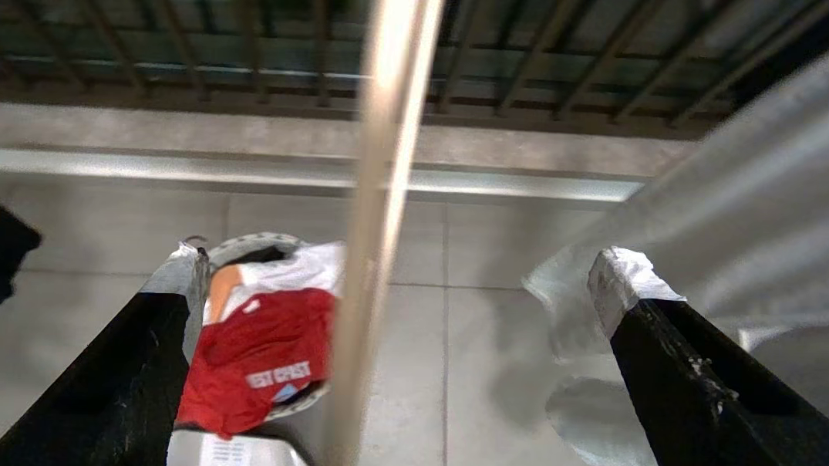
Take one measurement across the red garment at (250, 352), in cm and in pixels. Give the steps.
Physical size ≈ 17.2 cm
Edge pixels: (228, 317), (277, 394)
Apparent size = sqrt((277 - 228)^2 + (394 - 317)^2) = 91 px
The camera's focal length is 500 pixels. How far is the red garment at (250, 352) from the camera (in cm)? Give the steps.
Distance from the camera = focal length * physical size / apparent size = 500 * 17.2 / 91 = 94.5 cm
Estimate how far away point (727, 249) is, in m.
0.498
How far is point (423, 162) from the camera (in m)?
1.096
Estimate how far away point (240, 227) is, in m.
1.331
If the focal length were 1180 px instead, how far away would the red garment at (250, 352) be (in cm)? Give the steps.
Distance from the camera = focal length * physical size / apparent size = 1180 * 17.2 / 91 = 223.0 cm
